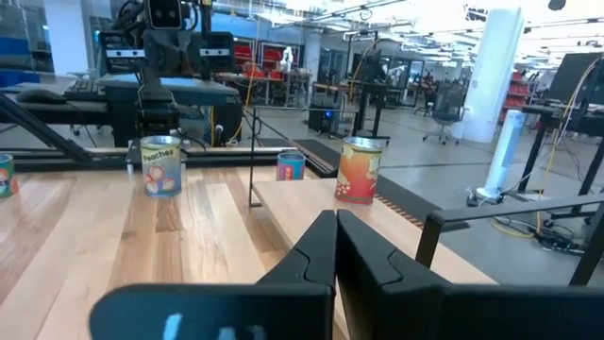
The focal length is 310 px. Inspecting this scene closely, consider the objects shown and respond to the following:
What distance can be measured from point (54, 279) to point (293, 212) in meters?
0.289

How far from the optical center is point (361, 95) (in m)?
4.601

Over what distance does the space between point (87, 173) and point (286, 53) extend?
180.99 inches

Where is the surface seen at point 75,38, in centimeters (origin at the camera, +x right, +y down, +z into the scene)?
(-331.2, -191.2, 433.9)

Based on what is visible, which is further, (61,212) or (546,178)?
(546,178)

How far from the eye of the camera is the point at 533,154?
288.6cm

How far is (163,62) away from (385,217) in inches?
15.18

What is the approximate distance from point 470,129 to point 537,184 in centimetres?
200.9

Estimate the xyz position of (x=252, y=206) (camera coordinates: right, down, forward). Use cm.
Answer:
(-9.6, 6.3, 55.5)

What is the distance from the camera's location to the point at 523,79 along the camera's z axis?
4800mm

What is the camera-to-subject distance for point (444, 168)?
374.2cm

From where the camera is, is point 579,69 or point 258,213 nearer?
point 258,213

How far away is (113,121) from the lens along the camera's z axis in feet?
3.257

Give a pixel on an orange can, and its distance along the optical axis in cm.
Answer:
[359,170], 47.9 cm

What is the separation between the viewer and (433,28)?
4959mm

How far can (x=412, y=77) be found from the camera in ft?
16.995

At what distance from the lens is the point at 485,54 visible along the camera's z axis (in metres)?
4.668

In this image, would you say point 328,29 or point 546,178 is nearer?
point 546,178
